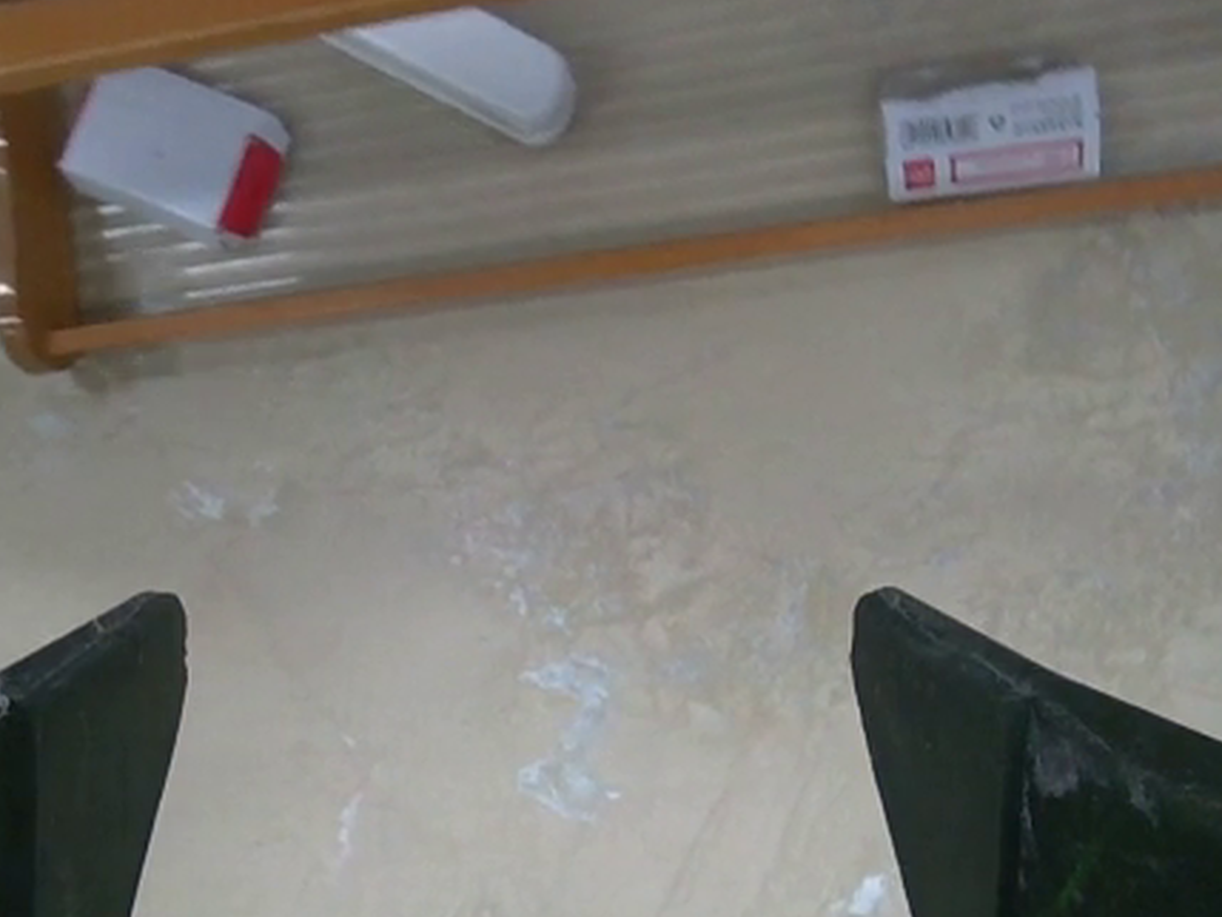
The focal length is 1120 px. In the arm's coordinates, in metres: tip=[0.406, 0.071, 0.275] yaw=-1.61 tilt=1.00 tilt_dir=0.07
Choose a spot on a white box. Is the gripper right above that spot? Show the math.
White box: pixel (175, 155)
Spot straight below the gripper: (643, 604)
Offset right in the picture ≈ -0.169 m
Offset up in the picture ≈ 0.167 m
Picture right, in the arm's axes = (cos(yaw), sin(yaw)) = (cos(-1.61), sin(-1.61)) = (-0.039, -0.999)
Picture up, in the arm's axes = (-sin(yaw), cos(yaw)) = (0.999, -0.039)
Move = offset right × picture right + offset up × picture up = -0.169 × (-0.039, -0.999) + 0.167 × (0.999, -0.039) = (0.173, 0.162) m
New position = tip + move = (0.406, 0.071) + (0.173, 0.162) = (0.579, 0.233) m
Length of the move = √(0.173² + 0.162²) = 0.237 m
Lined up (within 0.02 m)? 0.237 ≥ 0.02, so no
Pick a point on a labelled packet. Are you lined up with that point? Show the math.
Labelled packet: pixel (992, 129)
Spot straight below the gripper: (643, 604)
Offset right in the picture ≈ 0.120 m
Offset up in the picture ≈ 0.157 m
Picture right, in the arm's axes = (cos(yaw), sin(yaw)) = (cos(-1.61), sin(-1.61)) = (-0.039, -0.999)
Picture up, in the arm's axes = (-sin(yaw), cos(yaw)) = (0.999, -0.039)
Move = offset right × picture right + offset up × picture up = 0.120 × (-0.039, -0.999) + 0.157 × (0.999, -0.039) = (0.152, -0.126) m
New position = tip + move = (0.406, 0.071) + (0.152, -0.126) = (0.558, -0.055) m
Length of the move = √(0.152² + (-0.126)²) = 0.197 m
Lined up (within 0.02 m)? 0.197 ≥ 0.02, so no
